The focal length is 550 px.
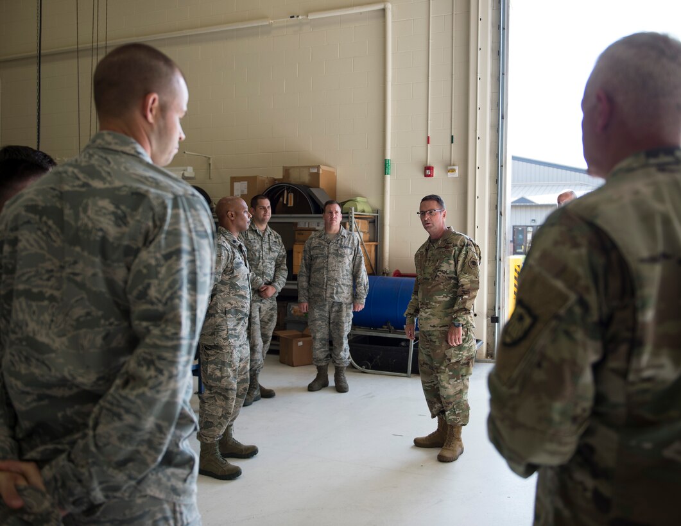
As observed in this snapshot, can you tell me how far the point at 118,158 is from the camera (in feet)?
3.78

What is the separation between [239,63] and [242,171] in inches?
57.3

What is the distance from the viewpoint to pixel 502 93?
6.16 metres

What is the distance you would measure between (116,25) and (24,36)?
6.40 ft

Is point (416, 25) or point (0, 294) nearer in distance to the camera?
point (0, 294)

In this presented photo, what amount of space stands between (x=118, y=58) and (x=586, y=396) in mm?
1144

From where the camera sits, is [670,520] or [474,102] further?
[474,102]

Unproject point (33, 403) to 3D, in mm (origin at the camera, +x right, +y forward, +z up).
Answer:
(-616, 1101, -282)

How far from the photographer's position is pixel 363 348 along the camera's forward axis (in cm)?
593

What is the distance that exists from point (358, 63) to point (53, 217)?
616cm

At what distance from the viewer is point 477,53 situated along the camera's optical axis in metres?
6.16

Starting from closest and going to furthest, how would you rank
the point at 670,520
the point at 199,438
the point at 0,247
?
1. the point at 670,520
2. the point at 0,247
3. the point at 199,438

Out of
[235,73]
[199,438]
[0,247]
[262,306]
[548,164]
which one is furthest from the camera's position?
[548,164]

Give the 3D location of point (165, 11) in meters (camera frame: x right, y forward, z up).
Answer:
(-2.49, 7.83, 3.59)

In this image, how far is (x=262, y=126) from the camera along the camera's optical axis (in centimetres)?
729

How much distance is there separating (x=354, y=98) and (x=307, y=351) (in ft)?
10.3

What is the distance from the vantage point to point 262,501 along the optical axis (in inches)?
115

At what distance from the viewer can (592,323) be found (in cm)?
92

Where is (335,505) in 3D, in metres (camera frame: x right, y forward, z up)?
(-0.03, 2.88, -1.27)

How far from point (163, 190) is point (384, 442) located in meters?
3.11

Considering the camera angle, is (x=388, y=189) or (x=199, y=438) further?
(x=388, y=189)

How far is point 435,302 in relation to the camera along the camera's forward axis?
3.62 m

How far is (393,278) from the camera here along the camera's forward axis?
5.96 meters
